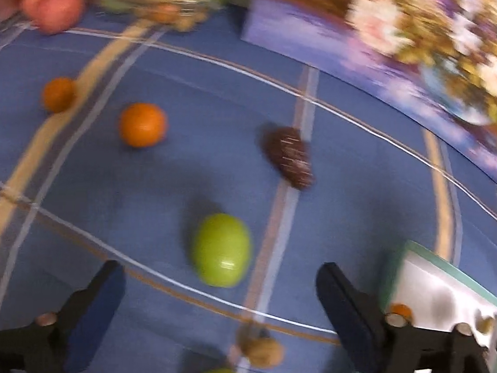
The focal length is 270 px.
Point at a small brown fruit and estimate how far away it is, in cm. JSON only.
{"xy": [262, 352], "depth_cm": 15.6}
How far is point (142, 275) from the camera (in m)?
0.183
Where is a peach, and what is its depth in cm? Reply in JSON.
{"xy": [52, 5], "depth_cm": 24.2}
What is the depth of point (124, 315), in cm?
16.8
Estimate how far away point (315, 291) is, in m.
0.195
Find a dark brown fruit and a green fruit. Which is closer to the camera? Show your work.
Dark brown fruit: at (288, 157), depth ≈ 21.8 cm
Green fruit: at (223, 250), depth ≈ 16.8 cm
Compare the depths: 16.8 < 21.8
Closer to the camera: green fruit
